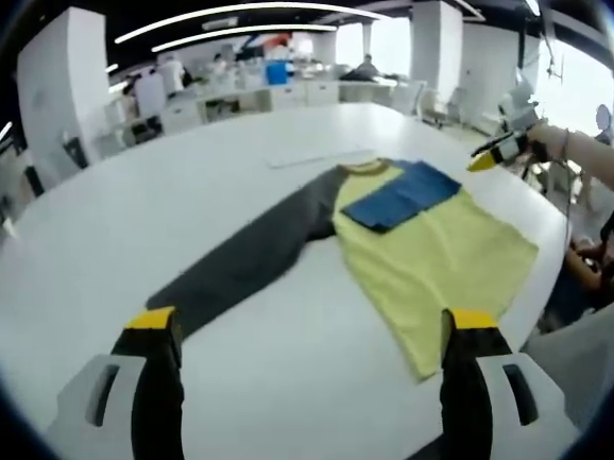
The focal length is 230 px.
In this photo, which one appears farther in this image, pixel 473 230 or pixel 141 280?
pixel 473 230

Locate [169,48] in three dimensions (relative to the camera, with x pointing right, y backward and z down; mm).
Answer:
(-3782, -3723, -4825)

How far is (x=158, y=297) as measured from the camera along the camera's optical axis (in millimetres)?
253

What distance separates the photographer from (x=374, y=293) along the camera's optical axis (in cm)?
26.2

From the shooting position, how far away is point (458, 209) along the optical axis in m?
0.375

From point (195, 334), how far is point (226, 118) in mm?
4464

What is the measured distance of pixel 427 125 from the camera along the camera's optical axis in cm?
82.8

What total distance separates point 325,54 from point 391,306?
6.607 metres

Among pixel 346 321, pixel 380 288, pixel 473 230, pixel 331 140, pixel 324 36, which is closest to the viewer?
pixel 346 321

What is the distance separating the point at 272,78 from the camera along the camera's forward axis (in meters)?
2.029

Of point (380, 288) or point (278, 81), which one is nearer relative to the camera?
point (380, 288)

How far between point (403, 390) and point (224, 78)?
8.165 ft

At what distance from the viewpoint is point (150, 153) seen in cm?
68.8

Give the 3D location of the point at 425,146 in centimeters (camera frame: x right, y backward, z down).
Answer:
(39.0, -63.3, -27.1)

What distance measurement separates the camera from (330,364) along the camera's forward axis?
7.91 inches

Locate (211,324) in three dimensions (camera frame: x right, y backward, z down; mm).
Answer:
(-112, -234, 113)

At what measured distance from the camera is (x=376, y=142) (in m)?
0.635

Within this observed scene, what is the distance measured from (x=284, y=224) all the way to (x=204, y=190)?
0.227 meters

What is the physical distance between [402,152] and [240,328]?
597mm

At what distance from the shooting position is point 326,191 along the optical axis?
0.423 meters

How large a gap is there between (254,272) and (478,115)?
208.25 inches

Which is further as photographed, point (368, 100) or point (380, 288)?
point (368, 100)

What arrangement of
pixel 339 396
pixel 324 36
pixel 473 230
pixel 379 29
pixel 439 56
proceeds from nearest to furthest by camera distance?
pixel 339 396
pixel 473 230
pixel 439 56
pixel 379 29
pixel 324 36
